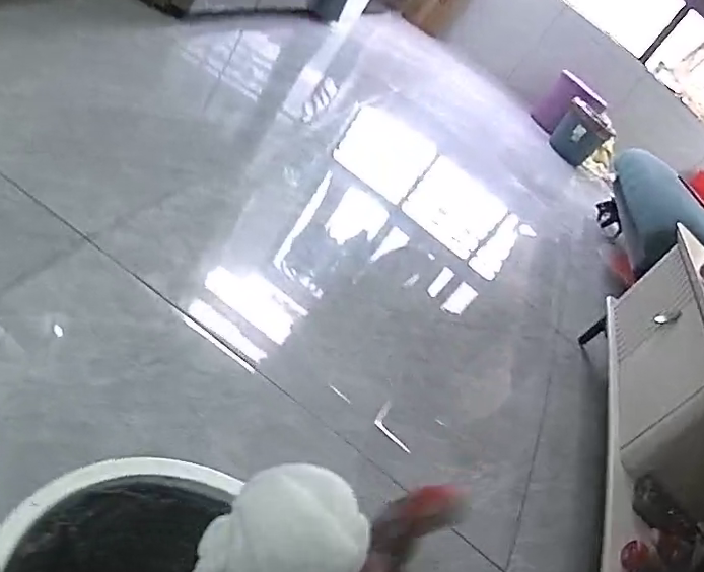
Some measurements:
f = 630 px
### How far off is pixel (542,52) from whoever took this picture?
Approx. 3595 mm.

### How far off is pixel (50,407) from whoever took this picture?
Approx. 654 mm.

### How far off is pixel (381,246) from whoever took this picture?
Approx. 1342 mm.

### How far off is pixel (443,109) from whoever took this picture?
Approx. 2494 mm.

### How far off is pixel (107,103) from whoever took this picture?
Approx. 1209 mm.

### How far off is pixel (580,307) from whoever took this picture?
Approx. 1795 mm.

